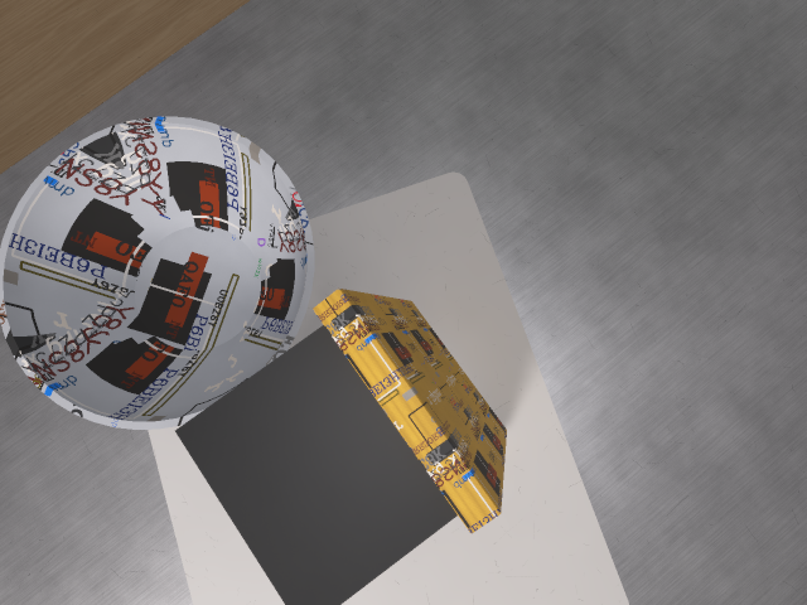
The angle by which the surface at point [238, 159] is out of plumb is 27°.
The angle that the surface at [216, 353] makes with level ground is 46°.
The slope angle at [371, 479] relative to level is 0°.
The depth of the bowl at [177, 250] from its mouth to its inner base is 74 millimetres.
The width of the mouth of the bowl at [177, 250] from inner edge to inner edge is 201 millimetres.
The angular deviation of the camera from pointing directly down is 9°.
